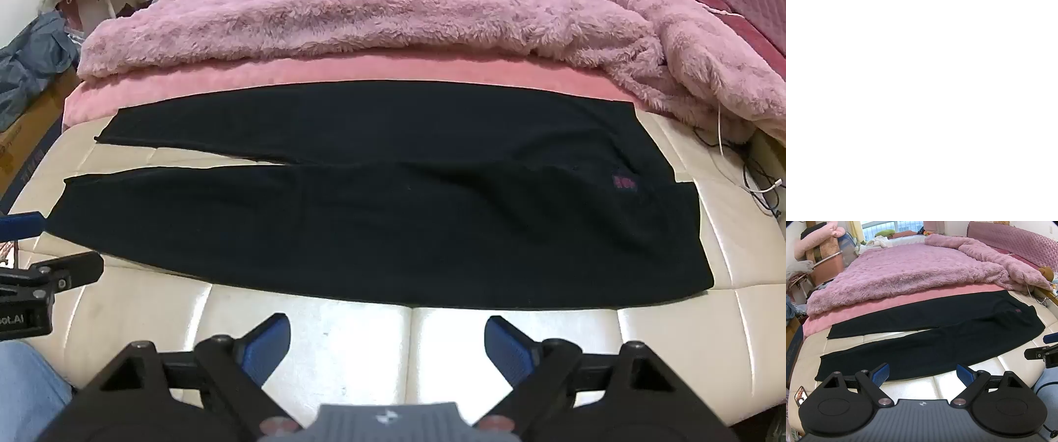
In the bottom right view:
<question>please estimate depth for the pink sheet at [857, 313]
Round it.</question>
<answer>The camera is 0.53 m from the pink sheet at [857, 313].</answer>
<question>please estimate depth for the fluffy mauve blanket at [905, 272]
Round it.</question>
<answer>The camera is 0.56 m from the fluffy mauve blanket at [905, 272].</answer>
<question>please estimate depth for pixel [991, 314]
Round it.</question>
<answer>The camera is 0.40 m from pixel [991, 314].</answer>
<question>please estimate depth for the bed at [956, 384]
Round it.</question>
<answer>The camera is 0.30 m from the bed at [956, 384].</answer>
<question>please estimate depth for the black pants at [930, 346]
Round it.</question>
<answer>The camera is 0.37 m from the black pants at [930, 346].</answer>
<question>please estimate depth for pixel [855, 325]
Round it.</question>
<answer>The camera is 0.48 m from pixel [855, 325].</answer>
